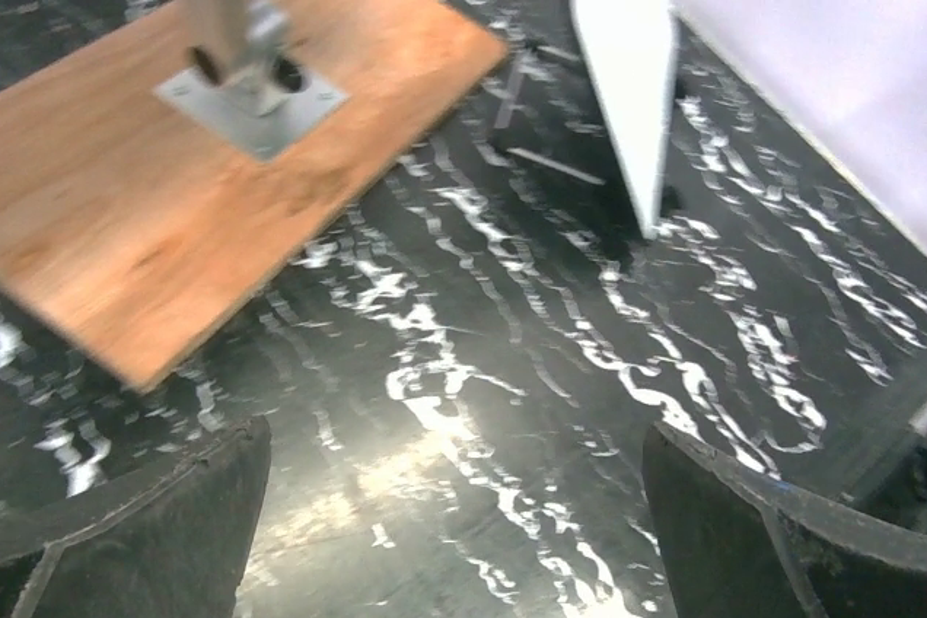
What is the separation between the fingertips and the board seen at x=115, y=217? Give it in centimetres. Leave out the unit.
35
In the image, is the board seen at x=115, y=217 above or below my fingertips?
above
